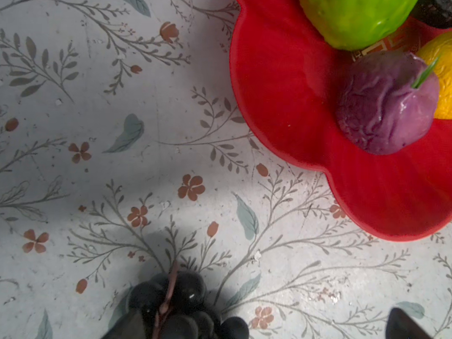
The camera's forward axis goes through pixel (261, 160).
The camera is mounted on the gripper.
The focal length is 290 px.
what's the x/y/z offset of the purple ball from the fingertips in cm? camera axes: x right, y down, z forward
(6.7, -7.6, 6.0)
